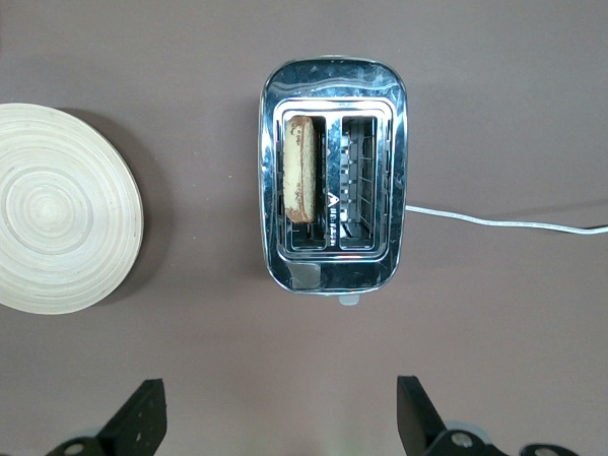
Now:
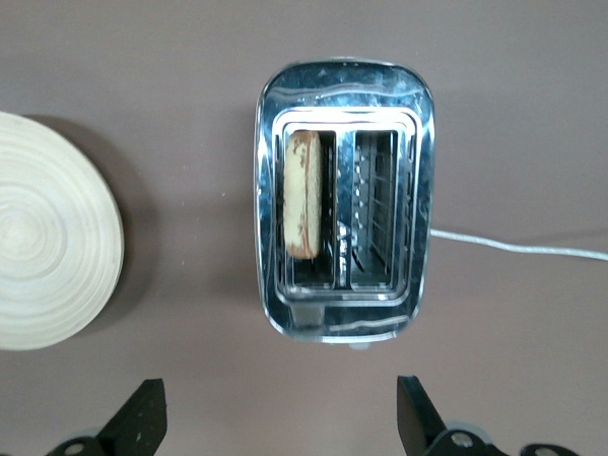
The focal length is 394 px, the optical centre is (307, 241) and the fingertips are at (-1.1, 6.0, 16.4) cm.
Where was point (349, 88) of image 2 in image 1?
[336, 82]
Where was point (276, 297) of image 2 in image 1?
[278, 255]
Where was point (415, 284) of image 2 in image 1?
[394, 245]
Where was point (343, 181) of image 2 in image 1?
[332, 158]
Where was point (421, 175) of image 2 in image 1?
[397, 152]
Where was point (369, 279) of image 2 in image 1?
[356, 243]
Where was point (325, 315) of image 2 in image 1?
[318, 272]
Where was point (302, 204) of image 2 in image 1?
[298, 174]
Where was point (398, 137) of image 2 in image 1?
[377, 122]
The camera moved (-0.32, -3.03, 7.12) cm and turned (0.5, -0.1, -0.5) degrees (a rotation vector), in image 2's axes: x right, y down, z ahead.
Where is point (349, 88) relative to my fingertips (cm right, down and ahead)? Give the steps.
Match in image 1: (336, 82)
Lens distortion: small
With the camera's turn undone = (336, 82) rotated by (-0.5, 0.1, 0.5) degrees = (338, 86)
Disparity in x = 338 - 349 = -11 px
Pixels from centre = 338 - 307 = 31 px
Depth = (focal length * move right - pixels from centre * move ahead) / disparity = (394 * (-0.32) - 31 * 7.12) / (-11) = (-126.08 - 220.72) / (-11) = -346.8 / (-11) = 31.5 cm
Right of the camera = (x - centre x) * depth / focal length = (349 - 307) * 31.5 / 394 = 3.4 cm
Down from the camera = (y - centre y) * depth / focal length = (88 - 241) * 31.5 / 394 = -12.2 cm
Offset = (right, down, depth) - fingertips = (3.4, -12.2, 31.5) - (-1.1, 6.0, 16.4) = (4.5, -18.2, 15.1) cm
Would closing now pinch that exact spot? no
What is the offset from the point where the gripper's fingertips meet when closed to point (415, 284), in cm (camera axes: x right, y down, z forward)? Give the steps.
Match in image 1: (394, 245)
Lens distortion: small
With the camera's turn undone = (394, 245) rotated by (-0.5, 0.1, 0.5) degrees = (395, 249)
Disparity in y = 249 - 284 = -35 px
Pixels from centre = 249 - 241 = 8 px
Depth = (focal length * move down - pixels from centre * move ahead) / disparity = (394 * (-3.03) - 8 * 7.12) / (-35) = (-1193.82 - 56.96) / (-35) = -1250.78 / (-35) = 35.7 cm
Right of the camera = (x - centre x) * depth / focal length = (415 - 307) * 35.7 / 394 = 9.8 cm
Down from the camera = (y - centre y) * depth / focal length = (284 - 241) * 35.7 / 394 = 3.9 cm
Offset = (right, down, depth) - fingertips = (9.8, 3.9, 35.7) - (-1.1, 6.0, 16.4) = (10.9, -2.1, 19.3) cm
Would closing now pinch that exact spot? no
